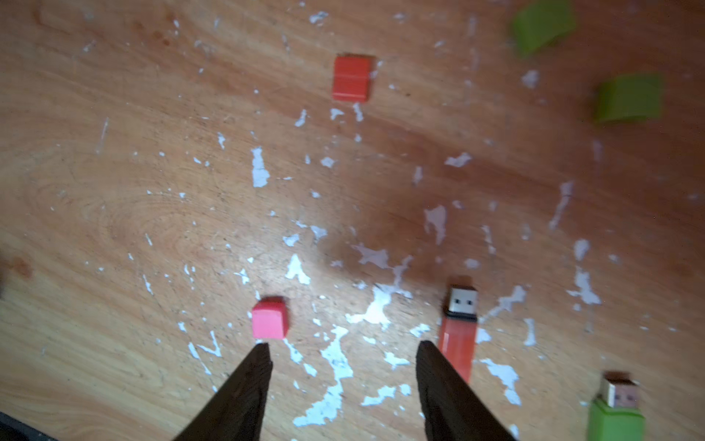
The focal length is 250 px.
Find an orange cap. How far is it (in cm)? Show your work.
Position in the image: (351, 78)
Edges: (334, 77), (369, 80)
Apparent size = sqrt((369 - 334)^2 + (80 - 77)^2) = 35 px
True size ≈ 1.7 cm
Depth = focal length * true size / apparent size = 250 * 1.7 / 35 = 12.1 cm
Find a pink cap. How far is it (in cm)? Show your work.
Position in the image: (269, 317)
Edges: (252, 318), (289, 316)
Apparent size = sqrt((289 - 252)^2 + (318 - 316)^2) = 37 px
True size ≈ 2.1 cm
Depth = focal length * true size / apparent size = 250 * 2.1 / 37 = 14.2 cm
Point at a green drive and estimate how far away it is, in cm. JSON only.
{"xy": [615, 412], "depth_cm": 12.6}
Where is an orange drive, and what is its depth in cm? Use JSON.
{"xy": [458, 336], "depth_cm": 12.7}
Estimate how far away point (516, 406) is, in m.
0.138
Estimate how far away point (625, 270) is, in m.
0.121
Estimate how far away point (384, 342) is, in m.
0.141
